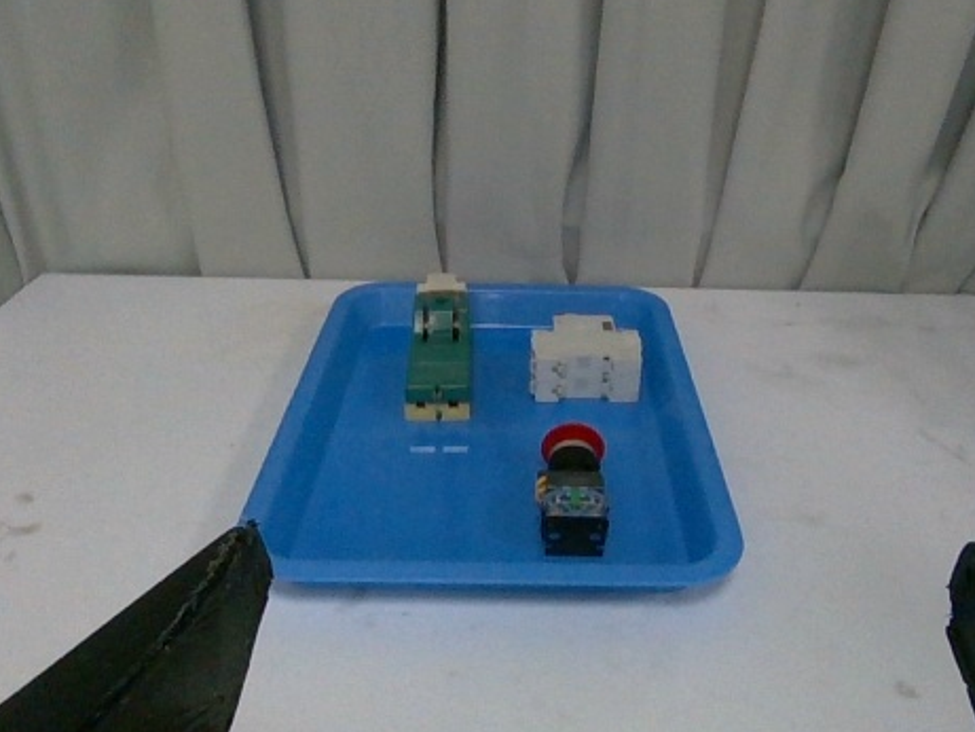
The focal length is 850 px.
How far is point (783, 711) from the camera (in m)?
0.38
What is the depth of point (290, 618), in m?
0.42
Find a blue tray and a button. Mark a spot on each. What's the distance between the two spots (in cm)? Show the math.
Blue tray: at (354, 496), depth ≈ 50.4 cm
Button: at (574, 487), depth ≈ 46.1 cm
Gap across the image ≈ 12.9 cm
Depth gap = 50.4 - 46.1 = 4.3 cm
Distance = √(gap across the image² + depth gap²) = √(12.9² + 4.3²) = 13.6 cm
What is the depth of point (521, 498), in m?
0.50
